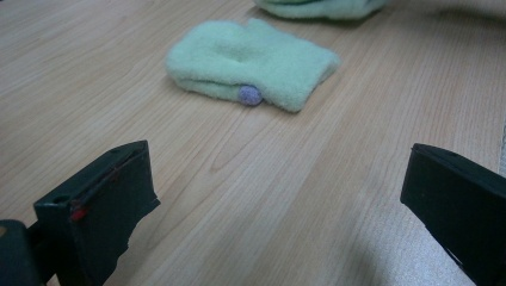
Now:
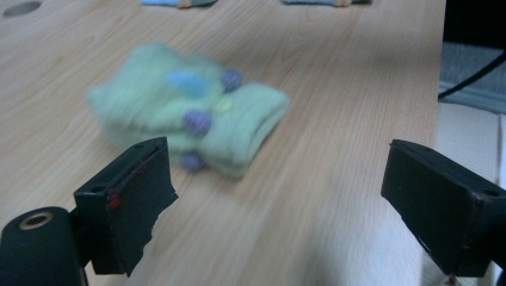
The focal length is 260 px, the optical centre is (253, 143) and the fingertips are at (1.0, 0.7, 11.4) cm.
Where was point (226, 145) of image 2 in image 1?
[281, 88]
